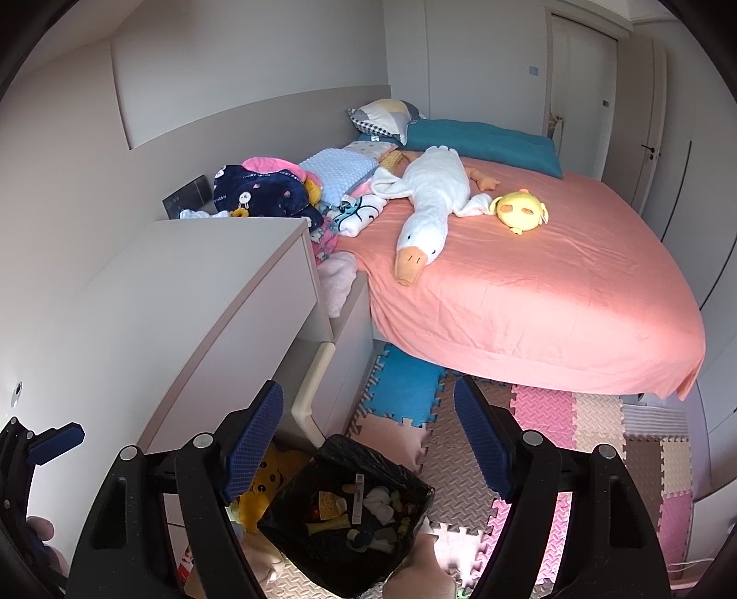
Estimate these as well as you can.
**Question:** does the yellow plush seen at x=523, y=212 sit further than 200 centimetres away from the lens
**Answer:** no

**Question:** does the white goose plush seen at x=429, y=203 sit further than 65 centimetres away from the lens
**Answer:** yes

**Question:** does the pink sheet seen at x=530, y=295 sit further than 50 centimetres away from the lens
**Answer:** yes

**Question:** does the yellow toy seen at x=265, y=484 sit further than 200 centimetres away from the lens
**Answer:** no

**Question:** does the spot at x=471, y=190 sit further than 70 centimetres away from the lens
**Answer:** yes

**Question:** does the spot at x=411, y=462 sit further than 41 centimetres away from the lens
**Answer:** yes

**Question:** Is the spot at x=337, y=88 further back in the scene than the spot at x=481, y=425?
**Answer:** yes

